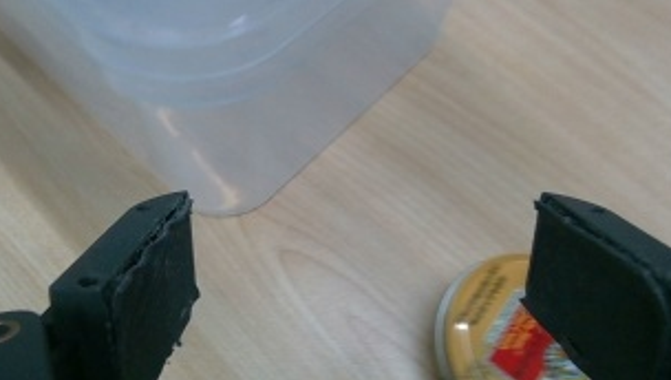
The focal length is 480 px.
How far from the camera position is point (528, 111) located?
252mm

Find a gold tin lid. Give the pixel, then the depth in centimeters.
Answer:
[491,365], 16.9 centimeters

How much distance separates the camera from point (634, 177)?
0.240 m

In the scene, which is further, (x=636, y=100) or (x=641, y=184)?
(x=636, y=100)

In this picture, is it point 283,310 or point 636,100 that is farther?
point 636,100

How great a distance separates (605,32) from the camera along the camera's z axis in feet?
0.934

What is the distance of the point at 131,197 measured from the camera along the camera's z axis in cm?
20.8

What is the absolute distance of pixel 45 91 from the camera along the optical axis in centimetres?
22.7

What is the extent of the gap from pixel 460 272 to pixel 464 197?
3.7 centimetres

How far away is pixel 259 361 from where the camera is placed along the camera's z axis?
18.2cm

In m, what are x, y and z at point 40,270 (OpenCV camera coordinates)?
(-0.120, 0.033, 0.189)

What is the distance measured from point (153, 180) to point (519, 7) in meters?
0.229

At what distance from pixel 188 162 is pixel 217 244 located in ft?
0.140

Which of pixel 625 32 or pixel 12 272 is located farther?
pixel 625 32

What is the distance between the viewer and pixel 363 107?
0.242 meters

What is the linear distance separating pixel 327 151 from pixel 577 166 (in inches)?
4.86

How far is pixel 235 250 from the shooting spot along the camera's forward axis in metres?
0.202

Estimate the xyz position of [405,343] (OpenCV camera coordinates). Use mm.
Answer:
(28, 61, 193)
